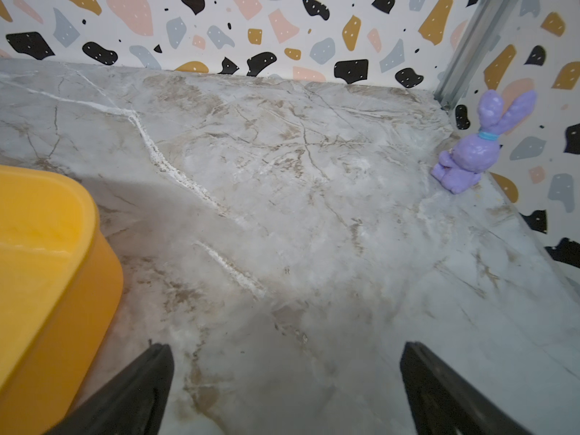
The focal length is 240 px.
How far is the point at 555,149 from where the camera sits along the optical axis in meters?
0.266

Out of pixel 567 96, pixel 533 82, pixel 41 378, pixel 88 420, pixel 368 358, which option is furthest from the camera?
pixel 533 82

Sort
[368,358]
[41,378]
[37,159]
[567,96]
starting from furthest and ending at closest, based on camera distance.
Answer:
1. [567,96]
2. [37,159]
3. [368,358]
4. [41,378]

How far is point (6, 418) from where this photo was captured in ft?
0.285

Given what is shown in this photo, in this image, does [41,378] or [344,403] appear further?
[344,403]

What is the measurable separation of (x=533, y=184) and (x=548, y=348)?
0.200 m

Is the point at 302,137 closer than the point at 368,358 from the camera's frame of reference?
No

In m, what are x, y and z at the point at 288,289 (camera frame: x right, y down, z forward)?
(-0.001, 0.049, 0.178)

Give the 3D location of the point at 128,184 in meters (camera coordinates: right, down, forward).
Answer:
(-0.148, -0.028, 0.223)

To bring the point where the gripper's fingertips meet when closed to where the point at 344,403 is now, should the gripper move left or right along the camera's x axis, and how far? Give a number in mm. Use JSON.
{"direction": "right", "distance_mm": 31}

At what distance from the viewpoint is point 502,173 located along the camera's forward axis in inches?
12.94

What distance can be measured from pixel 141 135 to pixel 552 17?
1.532 feet

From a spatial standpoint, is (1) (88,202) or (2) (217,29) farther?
(2) (217,29)

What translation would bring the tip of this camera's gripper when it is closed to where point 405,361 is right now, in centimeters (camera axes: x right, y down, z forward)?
(4.6, 0.3, 0.2)

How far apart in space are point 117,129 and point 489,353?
1.259 feet

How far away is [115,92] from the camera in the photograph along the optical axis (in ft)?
1.026

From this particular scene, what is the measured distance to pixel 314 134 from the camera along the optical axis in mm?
295

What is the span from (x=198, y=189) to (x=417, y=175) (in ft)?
0.748

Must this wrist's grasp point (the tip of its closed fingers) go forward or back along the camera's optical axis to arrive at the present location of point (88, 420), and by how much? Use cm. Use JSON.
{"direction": "back", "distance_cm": 3.5}

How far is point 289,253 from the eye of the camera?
7.70 inches

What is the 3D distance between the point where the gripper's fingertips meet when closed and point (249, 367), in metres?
0.067

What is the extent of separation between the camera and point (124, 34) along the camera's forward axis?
34.1 centimetres

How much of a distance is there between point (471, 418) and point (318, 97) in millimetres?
354

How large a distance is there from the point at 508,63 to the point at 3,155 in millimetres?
581

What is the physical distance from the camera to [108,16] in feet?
1.068

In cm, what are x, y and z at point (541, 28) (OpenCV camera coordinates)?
(28.7, -20.1, 27.8)

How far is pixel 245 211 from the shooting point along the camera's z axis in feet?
0.711
